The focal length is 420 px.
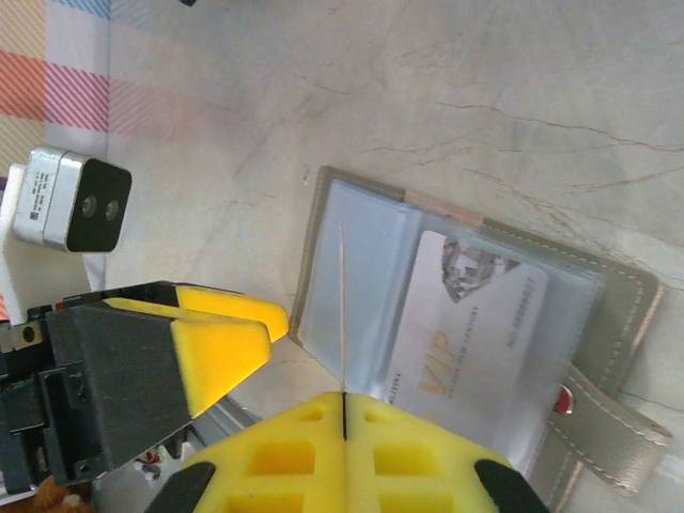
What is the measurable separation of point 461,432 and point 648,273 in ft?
0.272

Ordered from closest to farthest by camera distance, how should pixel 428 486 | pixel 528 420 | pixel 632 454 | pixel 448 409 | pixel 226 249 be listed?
pixel 428 486 → pixel 632 454 → pixel 528 420 → pixel 448 409 → pixel 226 249

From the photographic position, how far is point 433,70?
179 mm

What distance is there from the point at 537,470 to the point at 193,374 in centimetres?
11.8

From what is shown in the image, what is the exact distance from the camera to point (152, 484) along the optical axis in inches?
18.57

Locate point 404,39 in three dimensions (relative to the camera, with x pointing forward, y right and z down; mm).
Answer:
(190, 31, -100)

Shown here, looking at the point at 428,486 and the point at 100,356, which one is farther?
the point at 100,356

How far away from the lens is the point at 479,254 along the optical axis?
0.493ft

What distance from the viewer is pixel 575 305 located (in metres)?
0.123

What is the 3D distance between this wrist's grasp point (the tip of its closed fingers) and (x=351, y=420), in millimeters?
17

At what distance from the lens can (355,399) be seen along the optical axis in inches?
3.36

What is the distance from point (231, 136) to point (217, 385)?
0.224 m

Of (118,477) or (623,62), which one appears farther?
(118,477)

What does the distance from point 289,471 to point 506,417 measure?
0.316ft

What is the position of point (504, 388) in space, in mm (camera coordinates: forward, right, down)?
(141, 57, 44)

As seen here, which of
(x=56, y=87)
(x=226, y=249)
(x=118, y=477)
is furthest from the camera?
(x=56, y=87)

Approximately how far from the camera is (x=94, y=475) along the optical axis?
14.6cm

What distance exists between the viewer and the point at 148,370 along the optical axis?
14.3cm

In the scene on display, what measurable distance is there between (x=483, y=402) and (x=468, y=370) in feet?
0.039

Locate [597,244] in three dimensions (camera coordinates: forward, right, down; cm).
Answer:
(13.1, 8.2, -0.4)

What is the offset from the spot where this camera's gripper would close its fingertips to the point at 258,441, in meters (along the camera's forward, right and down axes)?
(-0.023, -0.015, -0.004)

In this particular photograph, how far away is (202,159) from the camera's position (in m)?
0.361

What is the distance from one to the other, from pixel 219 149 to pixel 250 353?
22.4 cm

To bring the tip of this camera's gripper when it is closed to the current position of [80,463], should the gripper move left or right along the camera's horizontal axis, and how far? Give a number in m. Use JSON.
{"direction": "left", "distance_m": 0.093}

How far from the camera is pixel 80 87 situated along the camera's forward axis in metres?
0.647

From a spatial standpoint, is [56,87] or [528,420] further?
[56,87]

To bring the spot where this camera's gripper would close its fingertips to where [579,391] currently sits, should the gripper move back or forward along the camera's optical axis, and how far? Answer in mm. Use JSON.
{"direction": "forward", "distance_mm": 30}
